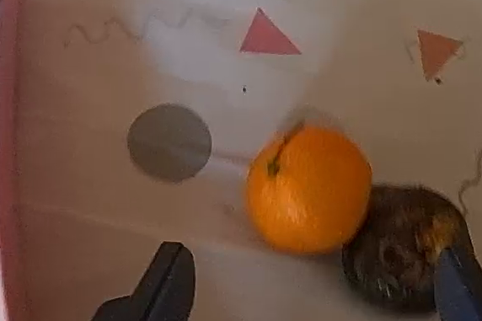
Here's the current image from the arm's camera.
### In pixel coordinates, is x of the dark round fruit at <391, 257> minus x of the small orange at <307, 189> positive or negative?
positive

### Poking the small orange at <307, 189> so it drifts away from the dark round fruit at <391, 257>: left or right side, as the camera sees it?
right

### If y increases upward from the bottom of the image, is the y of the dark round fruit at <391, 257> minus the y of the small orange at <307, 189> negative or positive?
negative

